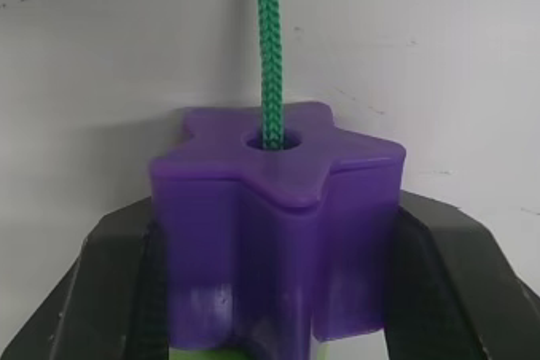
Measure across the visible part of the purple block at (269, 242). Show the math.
Real size ~ 3.0 cm
Opposite edges: (163, 228), (384, 258)
Apparent size = sqrt((384 - 163)**2 + (258 - 228)**2) = 223 px
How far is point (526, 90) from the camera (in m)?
0.10
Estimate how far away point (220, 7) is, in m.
0.09
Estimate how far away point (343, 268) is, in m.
0.08
